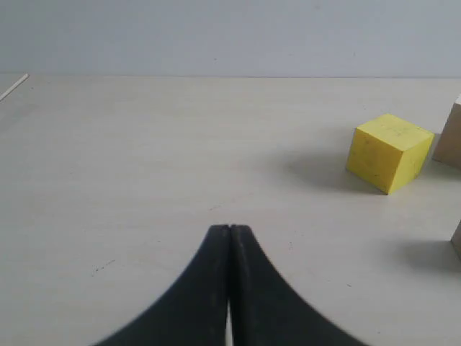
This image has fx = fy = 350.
To be level with the smallest bare wood cube near (447,153), the gripper must still advance 31.3 cm.
The lateral offset of the smallest bare wood cube near (447,153) from the gripper fingertips is 26.6 cm to the right.
Looking down the gripper's axis, the fingertips are behind the yellow cube near (390,148) by 25.3 cm.
To center on the yellow cube near (390,148), the arm must translate right.
